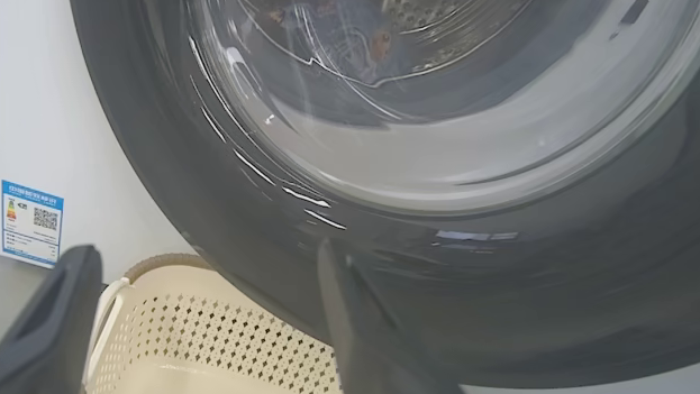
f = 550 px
the spot at (493, 140) distance from viewpoint	50.1 cm
the spot at (44, 205) distance from viewpoint	50.8 cm
the spot at (191, 315) distance from viewpoint	54.7 cm
the spot at (467, 143) distance from viewpoint	50.6 cm
the spot at (57, 14) distance from viewpoint	38.9 cm
the spot at (25, 131) distance from viewpoint	45.3 cm
depth reading for the spot at (125, 107)	40.8 cm
